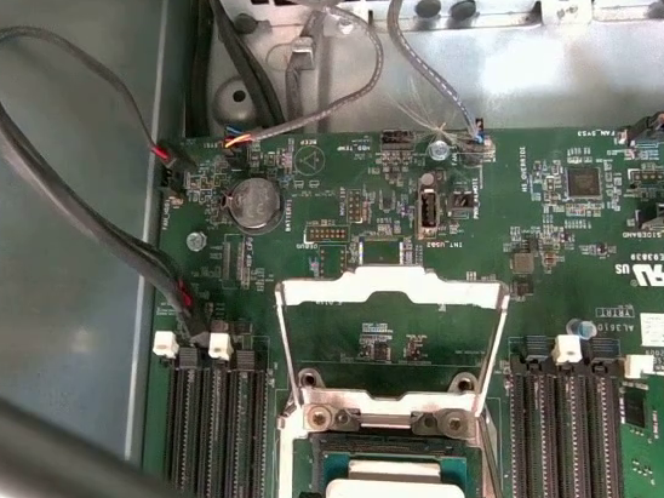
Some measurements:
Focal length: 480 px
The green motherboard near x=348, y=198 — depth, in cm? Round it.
19 centimeters
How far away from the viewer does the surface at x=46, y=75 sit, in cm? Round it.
13 centimeters
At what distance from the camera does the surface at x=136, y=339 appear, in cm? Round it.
18 centimeters
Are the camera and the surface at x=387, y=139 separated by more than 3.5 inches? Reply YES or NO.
YES
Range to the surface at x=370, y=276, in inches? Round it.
5 inches
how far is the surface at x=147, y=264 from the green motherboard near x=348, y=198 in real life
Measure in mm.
84 millimeters
